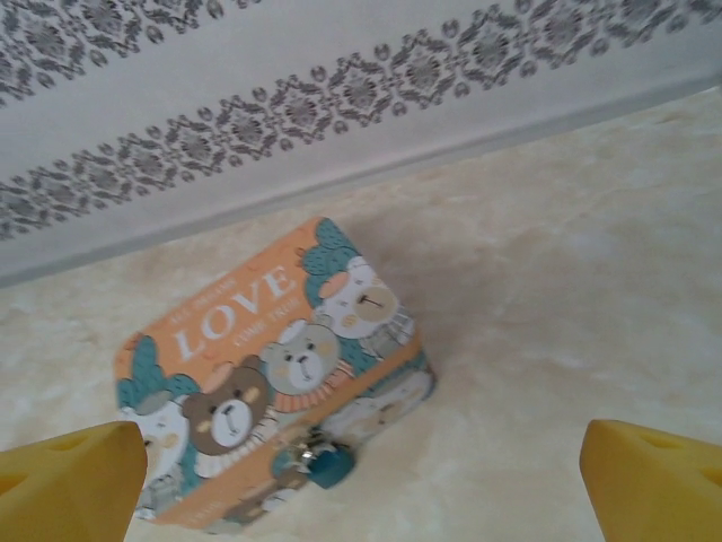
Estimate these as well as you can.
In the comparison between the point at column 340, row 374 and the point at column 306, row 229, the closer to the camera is the point at column 340, row 374.
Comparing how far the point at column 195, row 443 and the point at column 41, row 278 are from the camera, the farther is the point at column 41, row 278.
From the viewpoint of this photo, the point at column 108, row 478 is 8 cm away.
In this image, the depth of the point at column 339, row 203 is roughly 43 cm.
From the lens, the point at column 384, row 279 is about 36 cm away.
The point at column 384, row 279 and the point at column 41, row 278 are 46 cm apart.
